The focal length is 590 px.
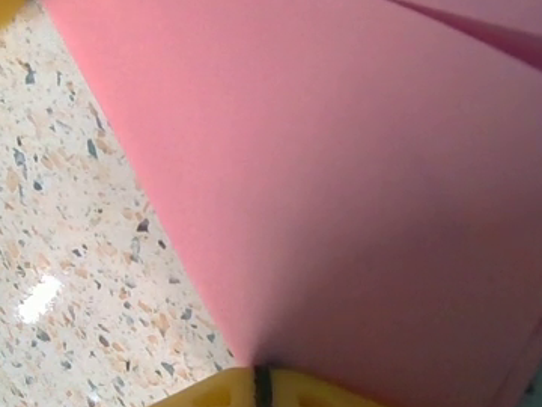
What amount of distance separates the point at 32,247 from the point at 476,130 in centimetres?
9.1

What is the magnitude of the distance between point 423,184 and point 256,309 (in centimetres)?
3.4

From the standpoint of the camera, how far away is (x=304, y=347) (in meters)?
0.086

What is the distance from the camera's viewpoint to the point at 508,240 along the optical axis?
6.4 centimetres

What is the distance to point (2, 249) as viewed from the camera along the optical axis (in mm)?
124

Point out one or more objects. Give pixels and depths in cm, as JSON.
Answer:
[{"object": "paper", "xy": [380, 192], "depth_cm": 7.0}]

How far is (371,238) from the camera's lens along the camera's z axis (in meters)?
0.073

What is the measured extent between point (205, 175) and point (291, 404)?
3.3cm

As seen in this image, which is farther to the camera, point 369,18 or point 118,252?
point 118,252

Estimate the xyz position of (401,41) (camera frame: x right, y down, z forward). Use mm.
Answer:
(14, -17, 62)

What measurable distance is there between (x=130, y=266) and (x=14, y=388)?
0.068 metres

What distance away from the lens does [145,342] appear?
10.9 centimetres

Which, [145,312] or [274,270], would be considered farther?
[145,312]

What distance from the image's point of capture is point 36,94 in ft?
0.326

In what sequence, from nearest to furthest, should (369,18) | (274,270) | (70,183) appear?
(369,18) → (274,270) → (70,183)

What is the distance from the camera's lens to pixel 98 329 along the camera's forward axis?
0.379ft

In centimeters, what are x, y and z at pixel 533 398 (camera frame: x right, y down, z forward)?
(3.1, 2.3, 7.1)

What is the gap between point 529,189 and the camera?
61 millimetres
